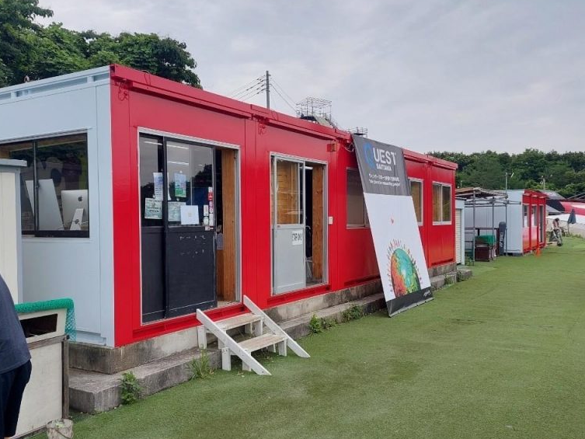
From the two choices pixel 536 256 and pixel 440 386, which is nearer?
pixel 440 386

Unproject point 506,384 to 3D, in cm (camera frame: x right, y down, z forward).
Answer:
(200, 154, 528)

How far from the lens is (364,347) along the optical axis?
6672mm

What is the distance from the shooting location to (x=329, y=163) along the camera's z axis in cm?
857

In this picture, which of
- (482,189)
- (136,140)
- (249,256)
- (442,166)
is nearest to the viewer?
(136,140)

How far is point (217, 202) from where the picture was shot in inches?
270

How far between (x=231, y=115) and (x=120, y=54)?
23.2 metres

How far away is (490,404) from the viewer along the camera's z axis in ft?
15.5

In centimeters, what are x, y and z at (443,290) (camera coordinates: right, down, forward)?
(313, 149, 1173)

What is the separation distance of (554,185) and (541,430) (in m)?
74.7

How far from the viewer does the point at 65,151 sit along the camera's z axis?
5173 millimetres

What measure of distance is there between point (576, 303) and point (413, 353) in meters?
5.15

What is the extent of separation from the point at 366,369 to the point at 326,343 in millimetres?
1167

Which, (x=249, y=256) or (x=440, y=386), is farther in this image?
(x=249, y=256)

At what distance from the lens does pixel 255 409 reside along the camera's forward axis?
178 inches

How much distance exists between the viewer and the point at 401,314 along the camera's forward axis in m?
8.92

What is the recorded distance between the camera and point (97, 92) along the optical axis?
4860 millimetres

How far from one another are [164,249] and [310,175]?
3591 millimetres

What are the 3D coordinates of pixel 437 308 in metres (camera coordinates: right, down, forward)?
(2.46, 1.52, 9.54)

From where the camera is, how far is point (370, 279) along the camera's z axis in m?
9.90

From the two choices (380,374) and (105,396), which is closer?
(105,396)

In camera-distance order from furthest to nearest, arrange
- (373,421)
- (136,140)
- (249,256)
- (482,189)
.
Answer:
(482,189)
(249,256)
(136,140)
(373,421)

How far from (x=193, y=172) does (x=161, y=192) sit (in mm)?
535
